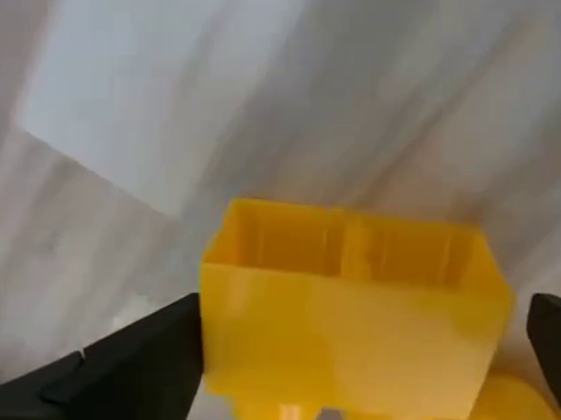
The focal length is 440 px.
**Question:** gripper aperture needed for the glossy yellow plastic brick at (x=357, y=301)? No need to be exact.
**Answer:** About 6 centimetres

